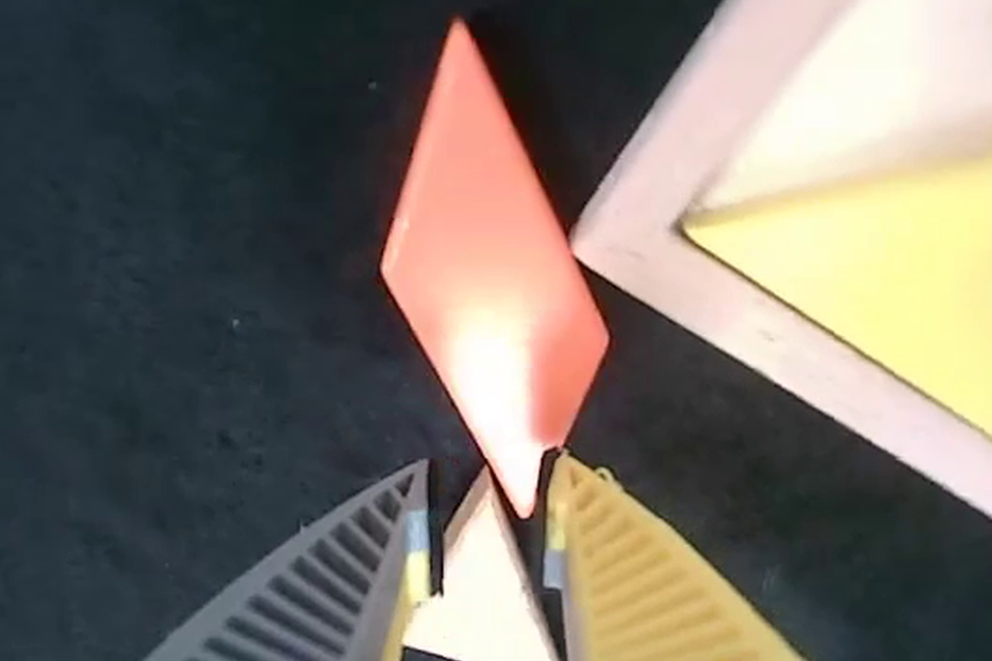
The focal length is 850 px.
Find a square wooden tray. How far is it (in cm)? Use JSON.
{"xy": [805, 340], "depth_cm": 12.6}
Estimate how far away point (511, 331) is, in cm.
12.7
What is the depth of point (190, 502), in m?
0.148
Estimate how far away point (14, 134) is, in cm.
12.1
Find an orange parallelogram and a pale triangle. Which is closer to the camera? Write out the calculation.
Orange parallelogram: pixel (489, 293), depth ≈ 12.4 cm
Pale triangle: pixel (481, 603), depth ≈ 14.9 cm
Compare the depths: 12.4 < 14.9
Answer: orange parallelogram
